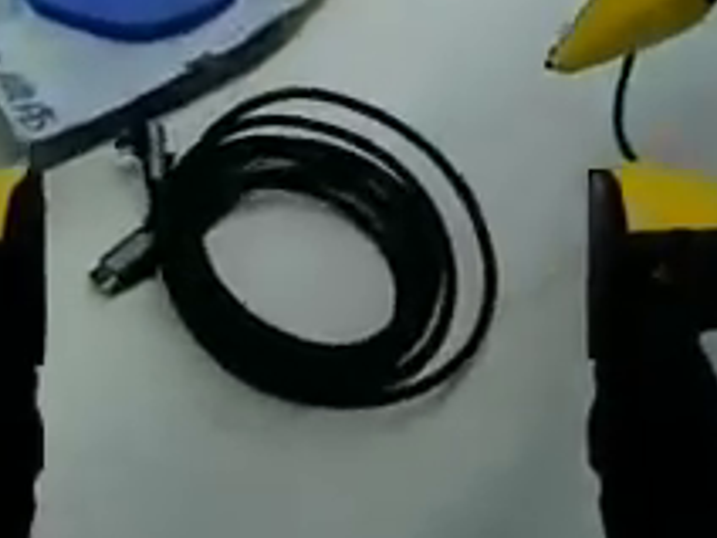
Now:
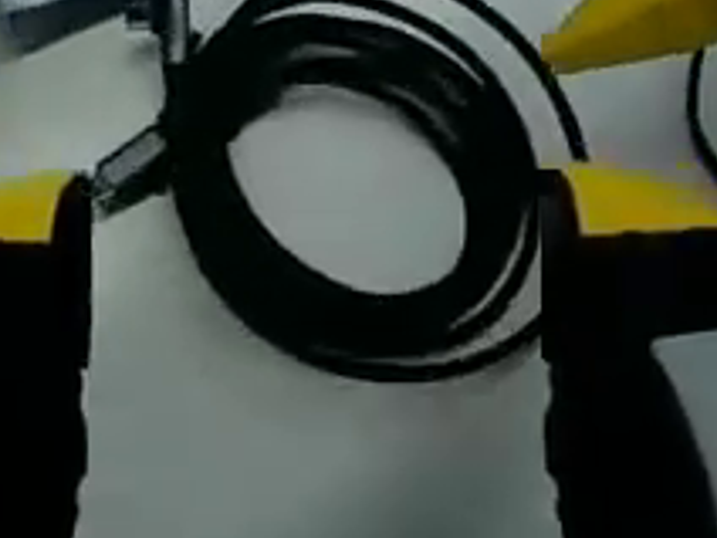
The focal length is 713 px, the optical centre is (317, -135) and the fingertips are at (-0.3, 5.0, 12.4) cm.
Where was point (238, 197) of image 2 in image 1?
[213, 276]
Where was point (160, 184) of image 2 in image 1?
[151, 269]
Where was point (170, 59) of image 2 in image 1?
[151, 175]
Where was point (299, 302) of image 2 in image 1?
[268, 354]
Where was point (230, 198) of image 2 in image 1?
[206, 277]
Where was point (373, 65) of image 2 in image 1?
[315, 173]
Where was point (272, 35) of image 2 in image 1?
[232, 152]
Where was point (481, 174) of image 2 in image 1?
[406, 251]
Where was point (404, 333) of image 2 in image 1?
[356, 373]
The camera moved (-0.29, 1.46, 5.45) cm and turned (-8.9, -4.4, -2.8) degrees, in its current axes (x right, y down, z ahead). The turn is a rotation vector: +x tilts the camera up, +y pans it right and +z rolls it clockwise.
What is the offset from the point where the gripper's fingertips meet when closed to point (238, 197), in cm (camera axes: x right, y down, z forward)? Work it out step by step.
Same point in image 1: (213, 276)
Lens distortion: too large to triangulate
Depth: about 15.0 cm
Right of the camera: about -1.8 cm
Down from the camera: about 7.6 cm
From the fingertips = (right, down, depth) - fingertips = (-1.8, 7.6, 15.0) - (-0.3, 5.0, 12.4) = (-1.5, 2.6, 2.6) cm
Would the fingertips close on that exact spot? no
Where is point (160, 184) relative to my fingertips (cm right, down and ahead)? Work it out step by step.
Same point in image 1: (151, 269)
Lens distortion: too large to triangulate
Depth: about 16.4 cm
Right of the camera: about -3.9 cm
Down from the camera: about 8.0 cm
From the fingertips = (right, down, depth) - fingertips = (-3.9, 8.0, 16.4) - (-0.3, 5.0, 12.4) = (-3.6, 3.0, 4.0) cm
Would the fingertips close on that exact spot? no
